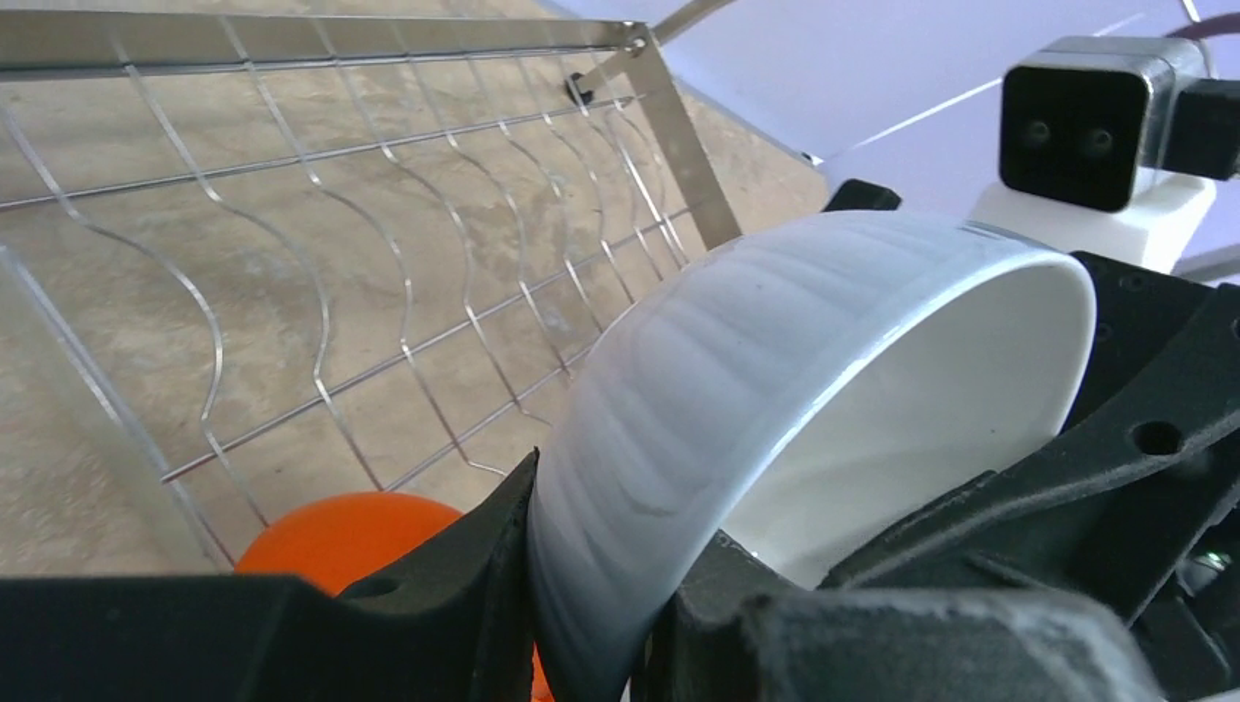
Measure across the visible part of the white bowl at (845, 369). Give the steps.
True size: about 9.2 cm
Edge pixels: (531, 561), (1042, 247)
Size in pixels = sqrt((1042 - 531)^2 + (561 - 247)^2) = 600 px
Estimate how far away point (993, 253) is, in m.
0.09
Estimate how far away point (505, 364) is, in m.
0.35
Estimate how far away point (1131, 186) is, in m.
0.17
